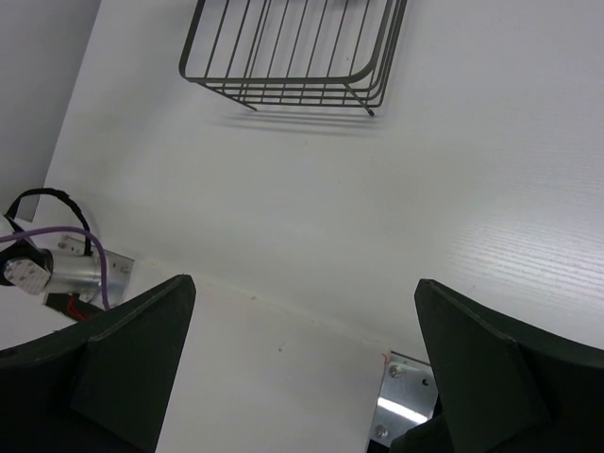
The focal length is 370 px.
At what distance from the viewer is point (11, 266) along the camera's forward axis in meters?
0.47

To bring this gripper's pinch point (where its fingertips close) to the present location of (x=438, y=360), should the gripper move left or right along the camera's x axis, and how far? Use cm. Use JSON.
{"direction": "right", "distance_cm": 4.6}

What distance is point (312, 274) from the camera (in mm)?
437

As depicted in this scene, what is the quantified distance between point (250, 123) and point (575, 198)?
393mm

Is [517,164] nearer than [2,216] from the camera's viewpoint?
Yes

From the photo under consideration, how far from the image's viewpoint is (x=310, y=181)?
0.46 metres

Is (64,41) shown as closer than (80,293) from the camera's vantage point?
No

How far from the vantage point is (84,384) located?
0.08 metres

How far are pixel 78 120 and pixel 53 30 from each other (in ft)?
0.84

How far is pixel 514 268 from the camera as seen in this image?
0.35 m

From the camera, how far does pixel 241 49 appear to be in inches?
21.68

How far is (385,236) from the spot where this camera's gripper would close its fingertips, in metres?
0.27

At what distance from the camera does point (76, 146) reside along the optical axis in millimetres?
704

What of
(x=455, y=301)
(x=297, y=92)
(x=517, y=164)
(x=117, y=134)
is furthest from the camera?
(x=117, y=134)

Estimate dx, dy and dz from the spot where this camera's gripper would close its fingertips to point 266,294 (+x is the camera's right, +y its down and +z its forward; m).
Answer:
(-0.050, 0.057, 0.311)

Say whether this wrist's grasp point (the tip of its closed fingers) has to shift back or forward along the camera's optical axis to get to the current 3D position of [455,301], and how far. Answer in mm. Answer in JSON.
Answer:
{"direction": "back", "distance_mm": 37}

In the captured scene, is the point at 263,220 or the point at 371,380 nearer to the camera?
the point at 371,380

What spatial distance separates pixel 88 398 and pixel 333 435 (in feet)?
1.20

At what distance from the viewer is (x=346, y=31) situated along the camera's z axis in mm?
472

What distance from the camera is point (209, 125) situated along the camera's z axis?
0.55 m

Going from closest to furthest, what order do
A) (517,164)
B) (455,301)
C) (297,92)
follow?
(455,301)
(517,164)
(297,92)

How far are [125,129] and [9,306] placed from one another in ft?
1.35

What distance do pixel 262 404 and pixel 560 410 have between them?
41.7cm

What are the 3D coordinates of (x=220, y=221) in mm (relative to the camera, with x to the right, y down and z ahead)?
(-122, -14, 513)

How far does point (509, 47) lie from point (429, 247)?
8.83 inches

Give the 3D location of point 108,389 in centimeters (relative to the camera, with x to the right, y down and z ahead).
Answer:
(-4.7, 3.7, 8.6)

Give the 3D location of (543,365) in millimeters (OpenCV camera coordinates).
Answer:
(44, 25, 68)
